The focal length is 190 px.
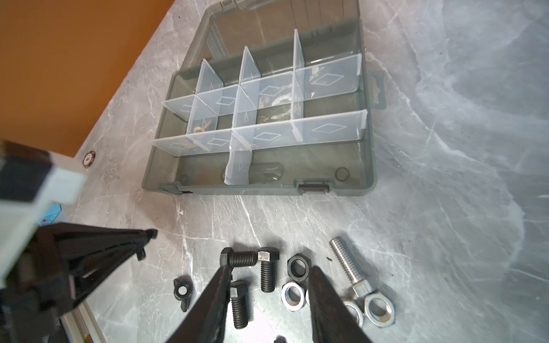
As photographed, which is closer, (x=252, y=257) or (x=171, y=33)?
(x=252, y=257)

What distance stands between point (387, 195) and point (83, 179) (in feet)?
0.916

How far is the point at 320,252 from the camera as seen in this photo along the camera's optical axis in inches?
8.18

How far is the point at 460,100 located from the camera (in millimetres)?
203

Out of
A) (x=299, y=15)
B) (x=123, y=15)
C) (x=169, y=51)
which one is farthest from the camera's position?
(x=123, y=15)

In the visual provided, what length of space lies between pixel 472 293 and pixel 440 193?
7.9cm

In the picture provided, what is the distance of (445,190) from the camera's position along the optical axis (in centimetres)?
18.4

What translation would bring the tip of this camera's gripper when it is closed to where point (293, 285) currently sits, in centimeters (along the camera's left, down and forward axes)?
(-2.7, 6.4, 10.2)

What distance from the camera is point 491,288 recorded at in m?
0.154

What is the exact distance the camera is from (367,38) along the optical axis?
269 mm

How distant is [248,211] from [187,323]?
0.635 ft

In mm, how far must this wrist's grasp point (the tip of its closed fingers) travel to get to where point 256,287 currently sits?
151

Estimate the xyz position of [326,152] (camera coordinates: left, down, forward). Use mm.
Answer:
(-71, -16, 237)

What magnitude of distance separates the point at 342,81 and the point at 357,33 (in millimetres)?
57

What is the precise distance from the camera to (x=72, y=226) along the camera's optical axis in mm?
191

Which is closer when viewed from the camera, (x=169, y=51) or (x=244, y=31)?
(x=244, y=31)

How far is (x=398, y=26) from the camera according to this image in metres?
0.257

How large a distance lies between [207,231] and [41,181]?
0.171 meters

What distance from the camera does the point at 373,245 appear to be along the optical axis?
192 mm

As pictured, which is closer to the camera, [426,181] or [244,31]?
[426,181]

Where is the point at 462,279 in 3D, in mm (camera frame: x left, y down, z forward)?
(-164, 90, 162)

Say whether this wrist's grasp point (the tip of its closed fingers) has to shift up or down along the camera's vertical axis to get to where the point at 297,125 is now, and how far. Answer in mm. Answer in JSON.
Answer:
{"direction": "up", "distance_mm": 92}

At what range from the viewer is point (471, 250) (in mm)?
165

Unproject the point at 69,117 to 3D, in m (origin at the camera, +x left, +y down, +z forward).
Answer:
(0.508, -0.116, 0.491)

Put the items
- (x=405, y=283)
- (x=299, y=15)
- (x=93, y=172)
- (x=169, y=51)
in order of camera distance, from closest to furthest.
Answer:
(x=405, y=283) < (x=299, y=15) < (x=93, y=172) < (x=169, y=51)

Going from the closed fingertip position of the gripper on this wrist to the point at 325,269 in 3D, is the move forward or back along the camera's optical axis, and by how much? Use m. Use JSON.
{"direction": "forward", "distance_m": 0.107}

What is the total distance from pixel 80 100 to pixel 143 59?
0.190 meters
